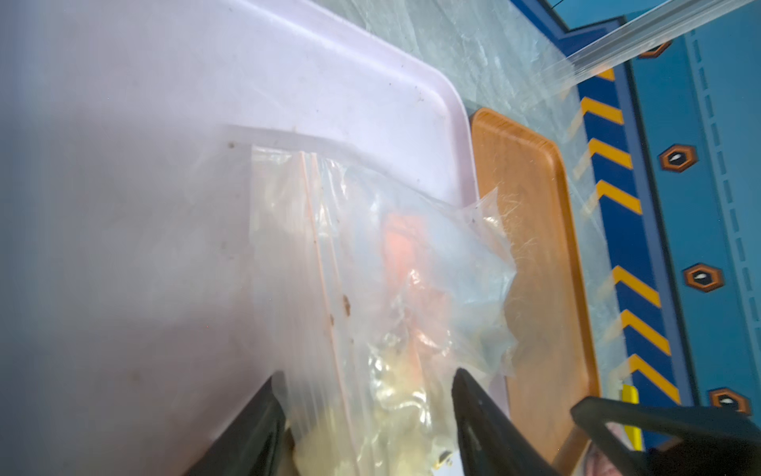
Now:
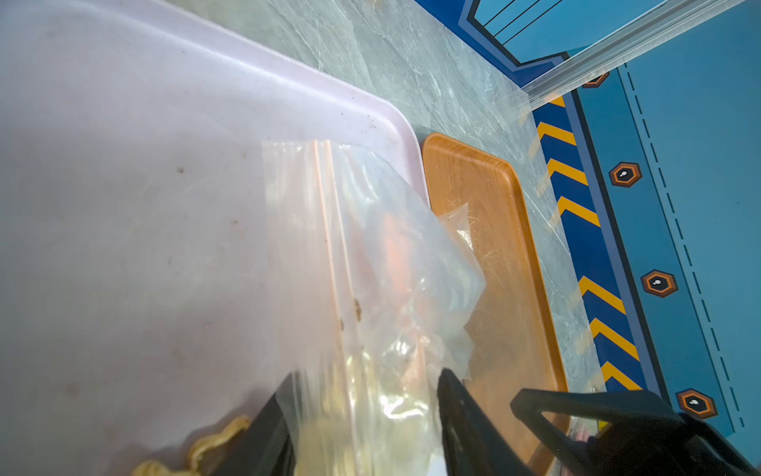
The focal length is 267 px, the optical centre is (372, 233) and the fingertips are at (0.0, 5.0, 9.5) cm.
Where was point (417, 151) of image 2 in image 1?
[466, 127]
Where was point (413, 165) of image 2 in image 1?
[460, 143]
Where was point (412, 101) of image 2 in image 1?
[458, 71]
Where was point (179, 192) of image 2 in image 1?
[231, 170]
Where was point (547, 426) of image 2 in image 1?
[611, 437]
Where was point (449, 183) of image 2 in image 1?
[494, 164]
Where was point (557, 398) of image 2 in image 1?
[628, 410]
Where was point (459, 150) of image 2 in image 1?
[505, 127]
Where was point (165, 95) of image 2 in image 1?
[215, 61]
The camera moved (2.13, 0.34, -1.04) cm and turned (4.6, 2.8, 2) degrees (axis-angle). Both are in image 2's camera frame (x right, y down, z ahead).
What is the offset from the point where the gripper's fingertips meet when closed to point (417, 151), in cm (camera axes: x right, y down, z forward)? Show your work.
In image 1: (466, 127)
Lens distortion: small
With the camera's turn undone = (466, 127) rotated by (-4.6, -2.8, -2) degrees = (446, 150)
Shift in x = 446 − 417 = 29 px
Pixels from centre = 446 − 372 = 74 px
Depth = (focal length × move right − pixels from centre × move ahead) / shift = (267 × 2.13 − 74 × (-1.04)) / 29 = (568.71 − (-76.96)) / 29 = 645.67 / 29 = 22.3 cm
Right of the camera ≈ 3.8 cm
Down from the camera ≈ -6.5 cm
Offset = (right, down, depth) − fingertips = (3.8, -6.5, 22.3) − (0.0, 5.0, 9.5) = (3.8, -11.5, 12.8) cm
If I closed now, would that point be between the fingertips? no
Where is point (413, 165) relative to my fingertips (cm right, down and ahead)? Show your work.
In image 1: (460, 143)
Lens distortion: small
With the camera's turn undone = (460, 143) rotated by (-4.6, -2.8, -2) degrees = (441, 165)
Shift in x = 441 − 413 = 28 px
Pixels from centre = 441 − 372 = 69 px
Depth = (focal length × move right − pixels from centre × move ahead) / shift = (267 × 2.13 − 69 × (-1.04)) / 28 = (568.71 − (-71.76)) / 28 = 640.47 / 28 = 22.9 cm
Right of the camera ≈ 3.5 cm
Down from the camera ≈ -5.5 cm
Offset = (right, down, depth) − fingertips = (3.5, -5.5, 22.9) − (0.0, 5.0, 9.5) = (3.5, -10.5, 13.4) cm
If I closed now, would that point be between the fingertips? no
